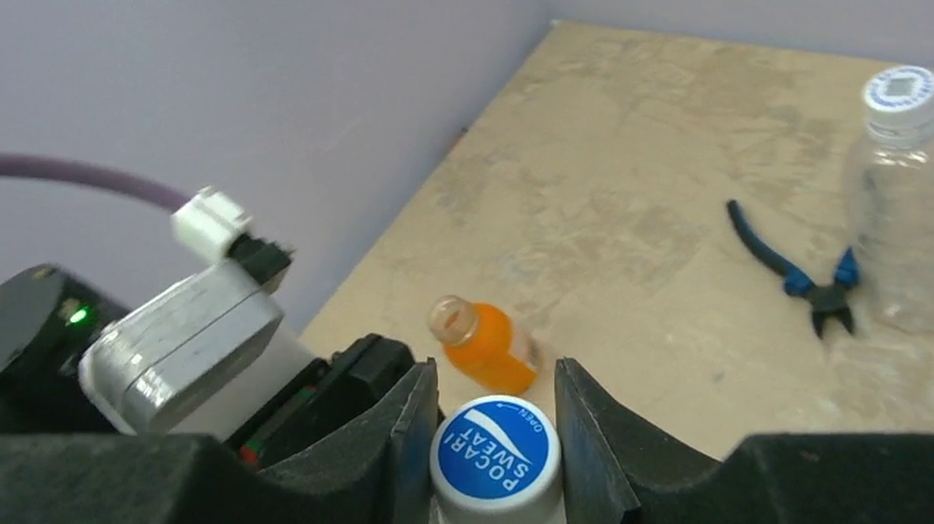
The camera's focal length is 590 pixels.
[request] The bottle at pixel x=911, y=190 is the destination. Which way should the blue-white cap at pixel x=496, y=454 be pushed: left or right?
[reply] Right
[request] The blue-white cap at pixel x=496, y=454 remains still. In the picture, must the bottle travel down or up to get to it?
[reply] Down
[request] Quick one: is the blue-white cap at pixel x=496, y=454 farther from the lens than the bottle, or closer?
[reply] Closer
